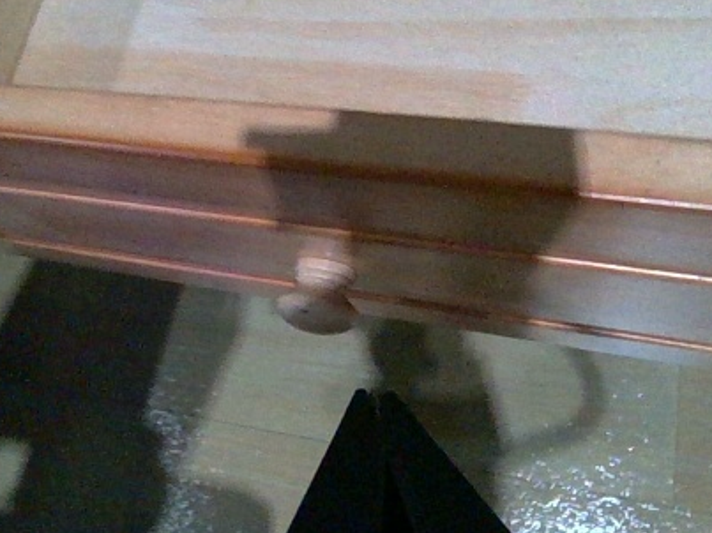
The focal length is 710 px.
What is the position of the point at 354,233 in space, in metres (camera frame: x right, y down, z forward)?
(-0.001, -0.009, 0.185)

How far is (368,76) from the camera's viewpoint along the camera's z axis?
27.0 cm

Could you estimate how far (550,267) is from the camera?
184 mm

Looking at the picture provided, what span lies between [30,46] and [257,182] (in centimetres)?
20.8

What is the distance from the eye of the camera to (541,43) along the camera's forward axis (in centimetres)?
26.2

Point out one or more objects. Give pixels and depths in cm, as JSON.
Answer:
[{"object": "round knob", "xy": [317, 292], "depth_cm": 21.1}]

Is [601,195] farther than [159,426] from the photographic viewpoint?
No

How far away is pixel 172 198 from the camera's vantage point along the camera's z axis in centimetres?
18.6

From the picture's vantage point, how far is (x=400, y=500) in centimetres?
7.9

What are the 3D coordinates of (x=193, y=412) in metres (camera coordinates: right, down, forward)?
(-0.136, 0.122, 0.581)

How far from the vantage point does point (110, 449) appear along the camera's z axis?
58.3 cm

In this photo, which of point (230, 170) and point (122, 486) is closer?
point (230, 170)

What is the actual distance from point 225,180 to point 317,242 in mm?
42

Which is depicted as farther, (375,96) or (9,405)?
(9,405)

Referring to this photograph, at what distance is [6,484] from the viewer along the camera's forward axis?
23.14 inches

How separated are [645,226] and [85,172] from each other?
0.13m

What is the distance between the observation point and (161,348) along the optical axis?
0.60 m
